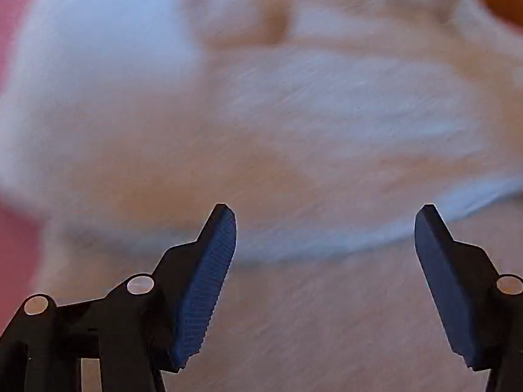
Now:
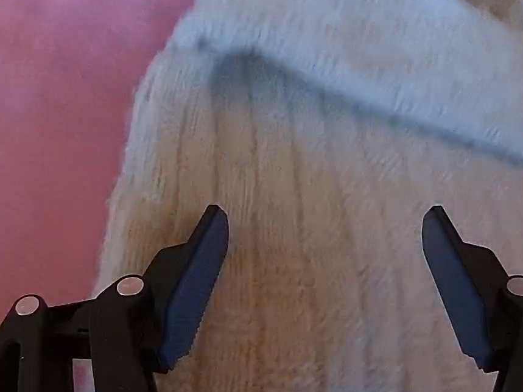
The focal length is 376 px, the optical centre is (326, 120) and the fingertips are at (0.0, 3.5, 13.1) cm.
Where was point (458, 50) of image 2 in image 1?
[391, 73]
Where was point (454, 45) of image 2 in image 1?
[386, 68]
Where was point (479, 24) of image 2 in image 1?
[415, 37]
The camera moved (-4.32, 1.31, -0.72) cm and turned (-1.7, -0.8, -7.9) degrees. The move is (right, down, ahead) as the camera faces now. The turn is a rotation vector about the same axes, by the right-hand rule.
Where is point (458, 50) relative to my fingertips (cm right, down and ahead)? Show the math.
Match in image 1: (391, 73)
Lens distortion: too large to triangulate
Depth ≈ 21.7 cm
Right of the camera ≈ 8.1 cm
Down from the camera ≈ -4.3 cm
From the fingertips = (right, down, depth) − fingertips = (8.1, -4.3, 21.7) − (0.0, 3.5, 13.1) = (8.1, -7.8, 8.6) cm
Is that point where the fingertips would close? no
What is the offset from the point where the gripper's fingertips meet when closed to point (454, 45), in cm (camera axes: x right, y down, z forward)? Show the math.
Match in image 1: (386, 68)
Lens distortion: too large to triangulate
Depth ≈ 21.8 cm
Right of the camera ≈ 7.9 cm
Down from the camera ≈ -4.6 cm
From the fingertips = (right, down, depth) − fingertips = (7.9, -4.6, 21.8) − (0.0, 3.5, 13.1) = (7.9, -8.1, 8.7) cm
Is that point where the fingertips would close? no
